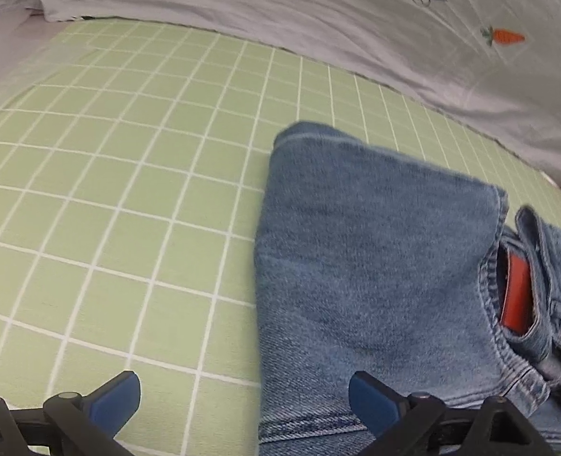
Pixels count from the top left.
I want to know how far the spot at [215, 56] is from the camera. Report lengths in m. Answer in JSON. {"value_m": 0.399}
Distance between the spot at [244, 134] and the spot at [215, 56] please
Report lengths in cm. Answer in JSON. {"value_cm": 15.9}
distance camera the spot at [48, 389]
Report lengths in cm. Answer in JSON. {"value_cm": 15.3}
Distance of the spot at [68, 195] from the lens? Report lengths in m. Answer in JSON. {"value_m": 0.229}
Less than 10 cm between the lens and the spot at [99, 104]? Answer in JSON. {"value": false}
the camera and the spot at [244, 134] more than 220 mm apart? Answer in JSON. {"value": true}
